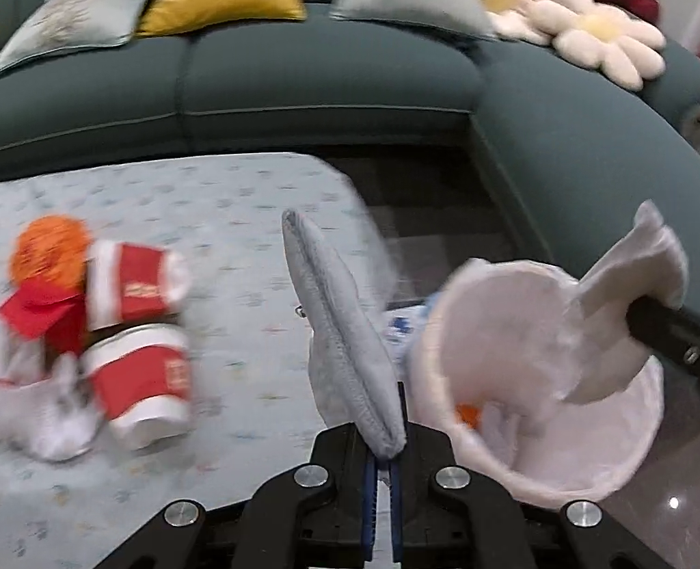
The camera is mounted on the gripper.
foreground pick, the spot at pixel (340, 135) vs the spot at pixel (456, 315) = The spot at pixel (456, 315)
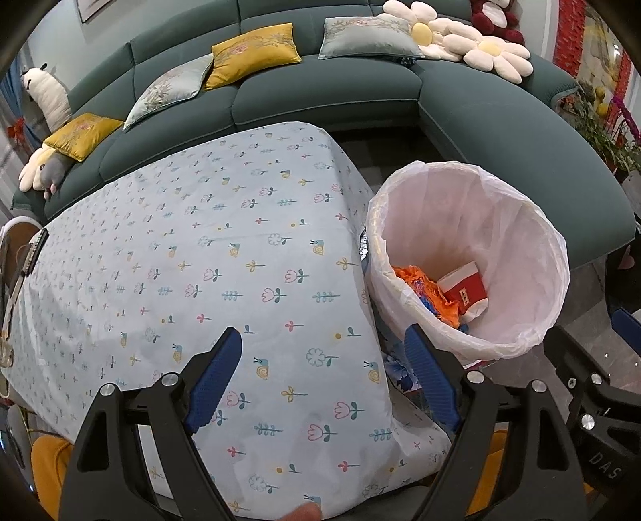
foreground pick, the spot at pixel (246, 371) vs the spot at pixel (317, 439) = The spot at pixel (317, 439)
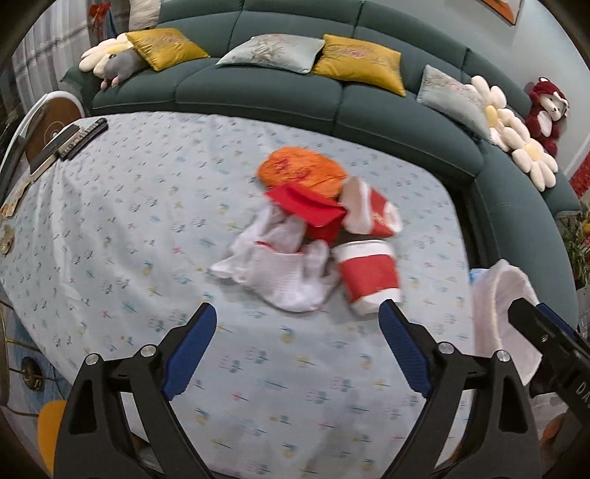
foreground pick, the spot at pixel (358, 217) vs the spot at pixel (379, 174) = The spot at pixel (358, 217)
